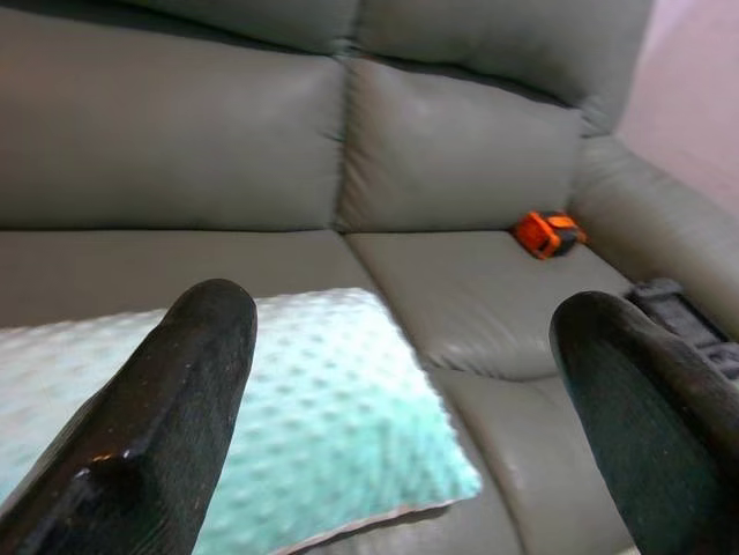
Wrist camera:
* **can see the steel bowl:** no
